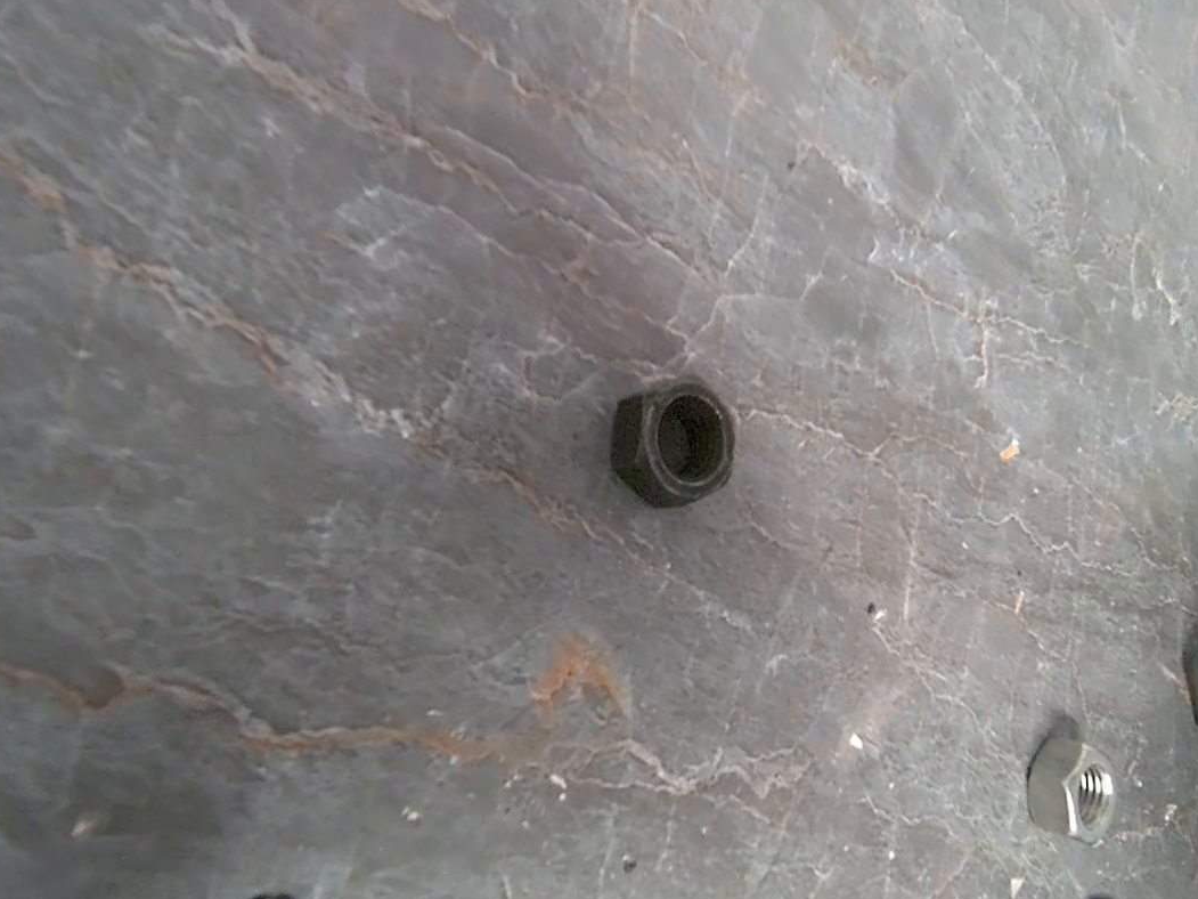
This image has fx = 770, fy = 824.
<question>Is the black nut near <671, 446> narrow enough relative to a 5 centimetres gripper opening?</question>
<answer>yes</answer>
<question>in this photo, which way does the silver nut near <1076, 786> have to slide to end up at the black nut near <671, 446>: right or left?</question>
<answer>left</answer>
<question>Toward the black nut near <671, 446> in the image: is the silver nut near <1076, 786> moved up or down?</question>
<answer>up</answer>
